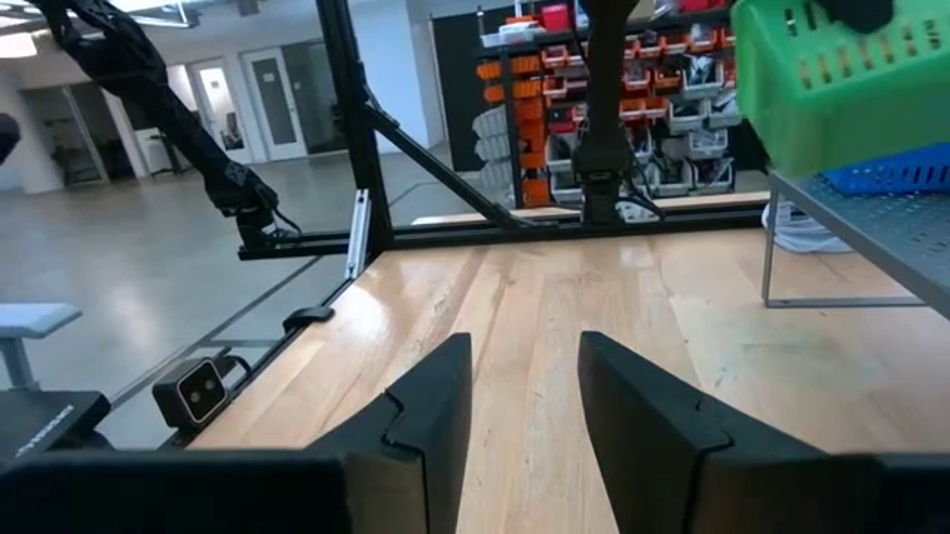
In the frame, are the gripper jaws left or right of the green basket at (x=842, y=89)?
A. right B. left
=> B.
Looking through the camera, how would the blue basket at (x=912, y=171) have to move, left/right, up/down and forward/back, to end up at the green basket at (x=842, y=89)?
A. right 15.9 centimetres, up 0.5 centimetres, back 14.2 centimetres B. left 15.9 centimetres, up 0.5 centimetres, back 14.2 centimetres
=> B.
